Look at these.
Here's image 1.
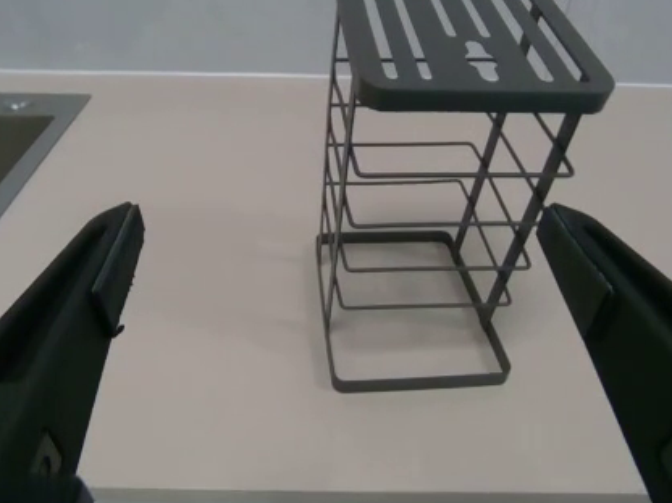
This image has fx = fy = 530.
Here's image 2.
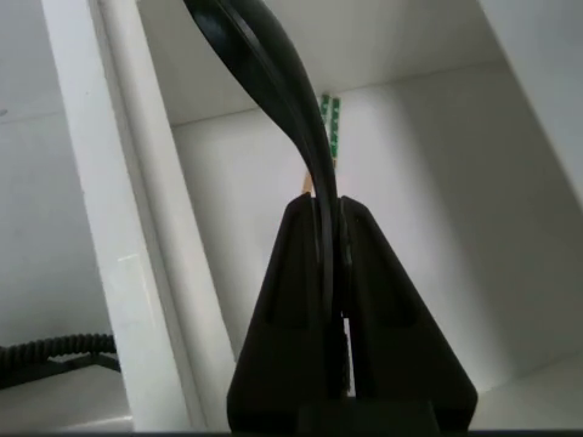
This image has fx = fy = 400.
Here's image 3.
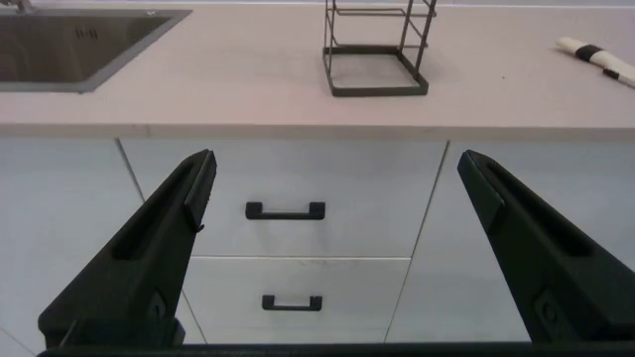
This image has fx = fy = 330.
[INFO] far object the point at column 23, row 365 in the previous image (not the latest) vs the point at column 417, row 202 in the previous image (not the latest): the point at column 23, row 365 in the previous image (not the latest)
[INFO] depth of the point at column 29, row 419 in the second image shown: 39.5 cm
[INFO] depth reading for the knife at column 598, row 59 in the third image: 44.8 cm
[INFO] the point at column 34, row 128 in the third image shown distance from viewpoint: 32.4 cm
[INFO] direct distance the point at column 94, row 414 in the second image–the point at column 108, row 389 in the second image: 2.6 cm
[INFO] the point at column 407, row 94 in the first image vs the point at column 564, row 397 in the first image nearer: the point at column 407, row 94 in the first image
